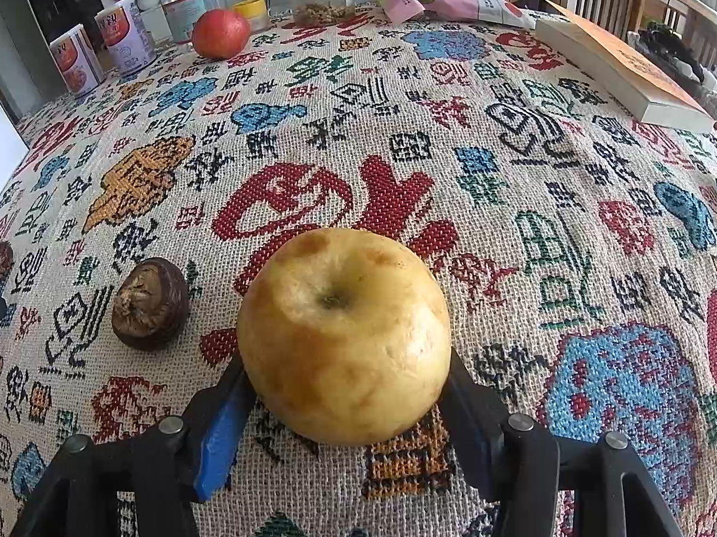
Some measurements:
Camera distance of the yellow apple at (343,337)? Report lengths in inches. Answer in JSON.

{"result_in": 3.1}

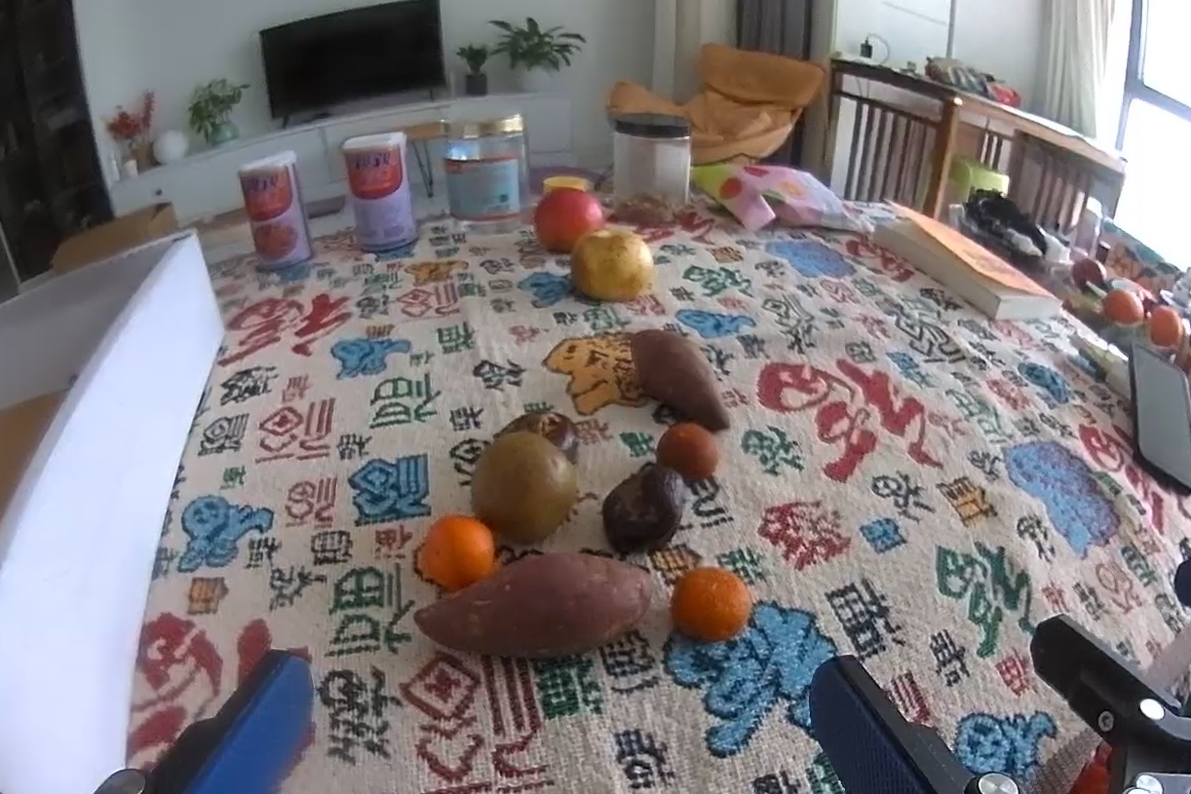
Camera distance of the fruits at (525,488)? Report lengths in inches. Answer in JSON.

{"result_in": 10.3}

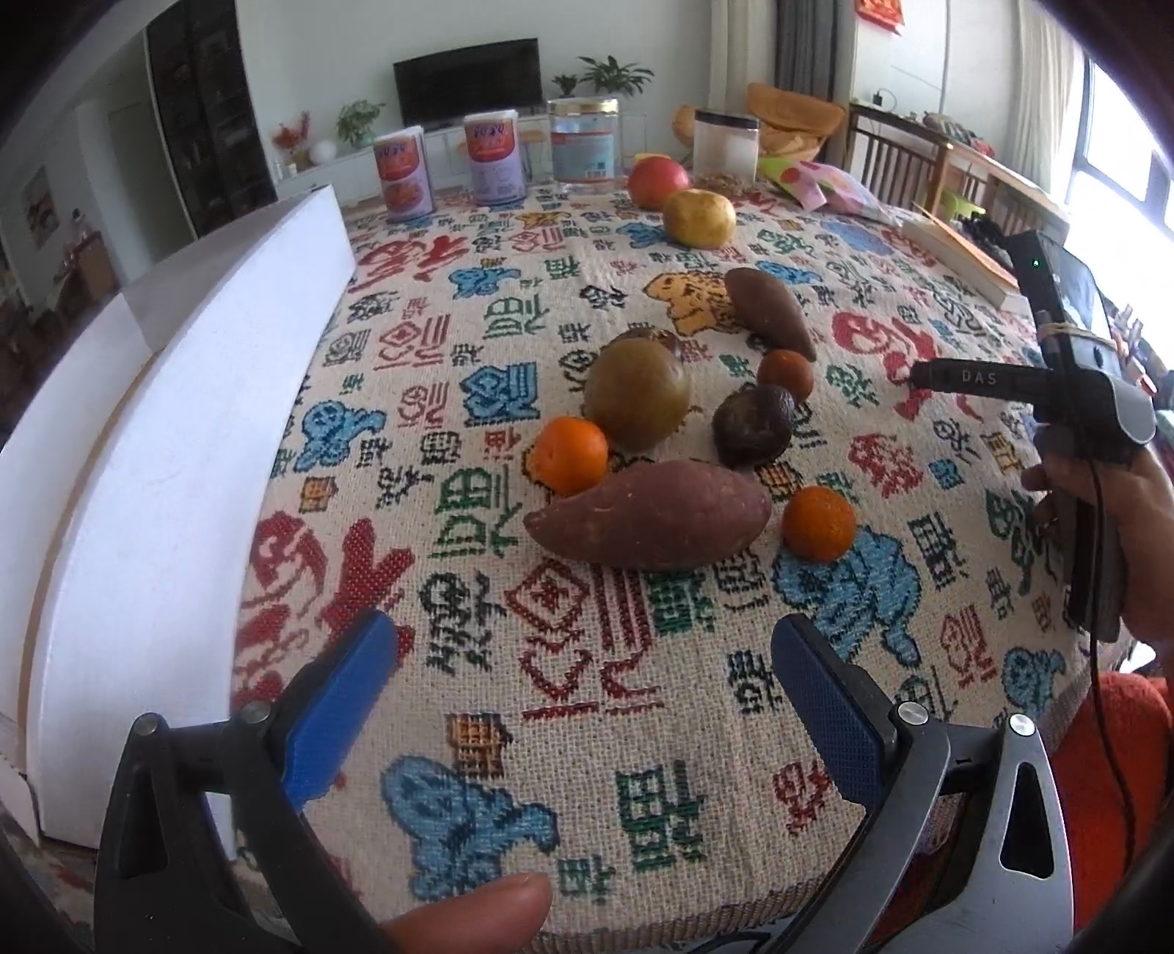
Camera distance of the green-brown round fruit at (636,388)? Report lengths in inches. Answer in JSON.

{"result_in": 7.4}

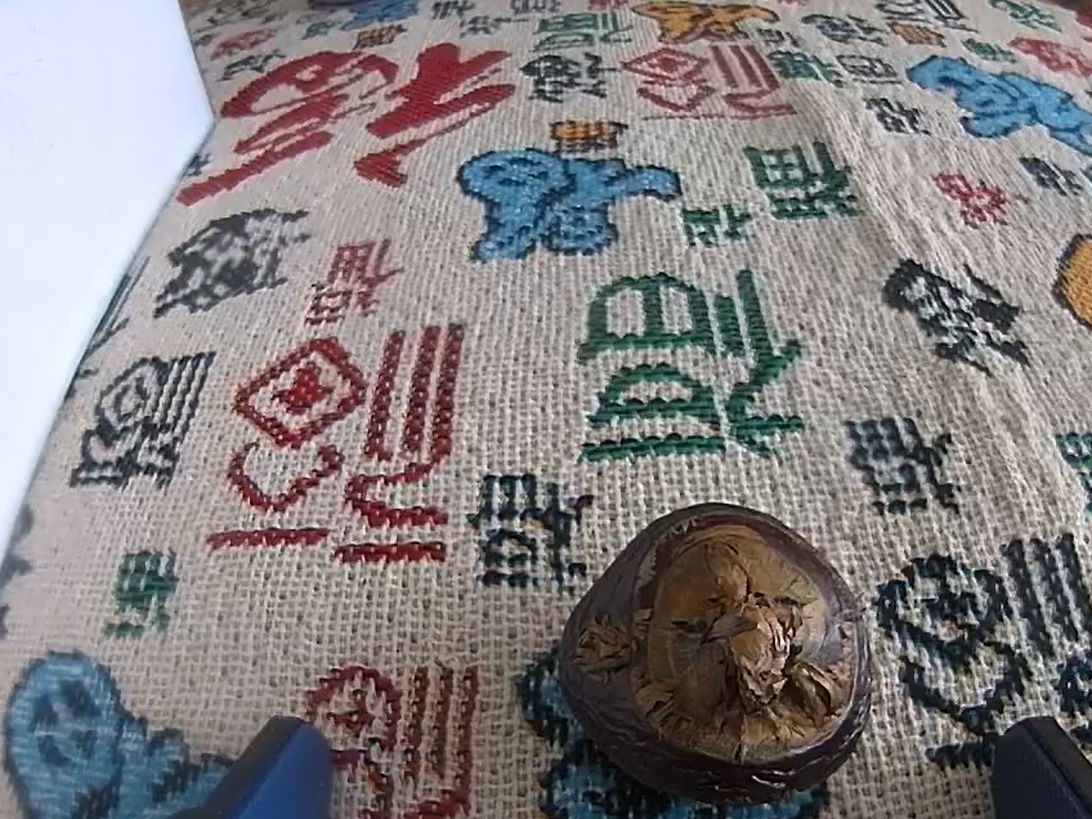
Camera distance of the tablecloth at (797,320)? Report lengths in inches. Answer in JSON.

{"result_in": 6.6}

